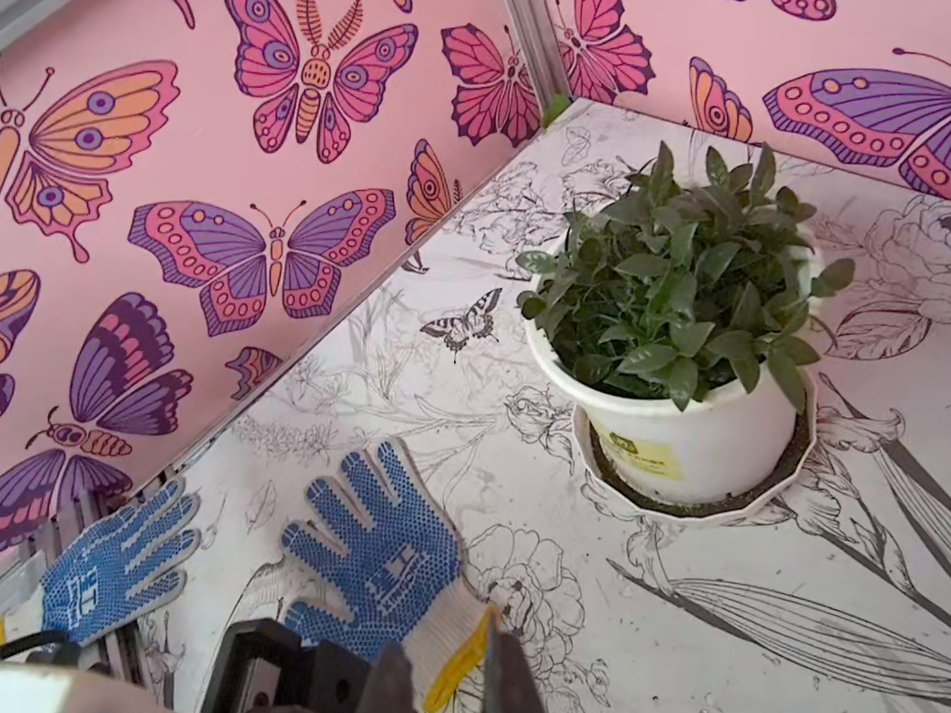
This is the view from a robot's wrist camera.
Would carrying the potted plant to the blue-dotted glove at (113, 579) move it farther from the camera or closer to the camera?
farther
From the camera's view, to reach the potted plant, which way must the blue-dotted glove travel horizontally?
right
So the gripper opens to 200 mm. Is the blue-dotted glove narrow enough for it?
yes
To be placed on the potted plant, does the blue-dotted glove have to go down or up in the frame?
up
